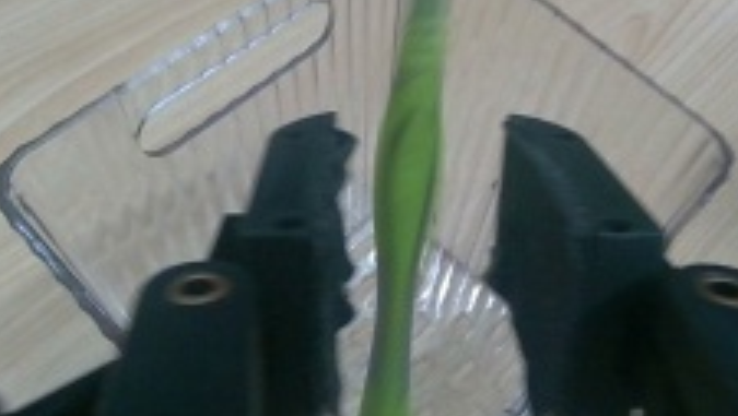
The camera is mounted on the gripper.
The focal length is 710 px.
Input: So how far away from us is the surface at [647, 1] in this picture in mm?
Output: 318 mm
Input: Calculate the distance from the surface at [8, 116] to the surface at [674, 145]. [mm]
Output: 236 mm
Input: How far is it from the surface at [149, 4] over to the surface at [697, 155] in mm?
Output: 241 mm
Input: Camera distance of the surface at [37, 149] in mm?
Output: 122 mm
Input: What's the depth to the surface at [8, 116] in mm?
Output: 269 mm
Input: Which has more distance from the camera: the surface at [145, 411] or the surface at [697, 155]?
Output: The surface at [697, 155]
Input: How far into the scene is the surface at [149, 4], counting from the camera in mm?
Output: 305 mm
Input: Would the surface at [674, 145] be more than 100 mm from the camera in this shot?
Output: Yep
